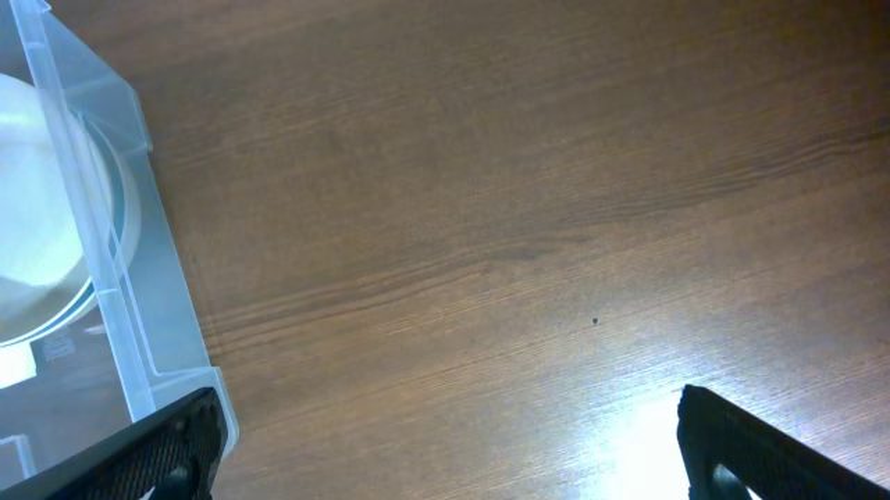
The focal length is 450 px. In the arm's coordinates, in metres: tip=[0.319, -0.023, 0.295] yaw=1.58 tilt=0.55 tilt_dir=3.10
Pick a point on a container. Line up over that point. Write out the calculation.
Container: at (63, 365)
Where the gripper would land: (432, 330)
Gap right in the image ≈ -0.320 m
Gap up in the image ≈ -0.034 m
Image right, in the arm's axes = (cos(yaw), sin(yaw)) = (cos(1.58), sin(1.58)) = (-0.009, 1.000)
Image up, in the arm's axes = (-sin(yaw), cos(yaw)) = (-1.000, -0.009)
Move = gap right × image right + gap up × image up = -0.320 × (-0.009, 1.000) + (-0.034) × (-1.000, -0.009) = (0.037, -0.320) m
Target = tip + move = (0.319, -0.023) + (0.037, -0.320) = (0.356, -0.343) m
Length of the move = √(0.037² + (-0.320)²) = 0.322 m
Lined up to begin with (within 0.02 m)? 0.322 ≥ 0.02, so no
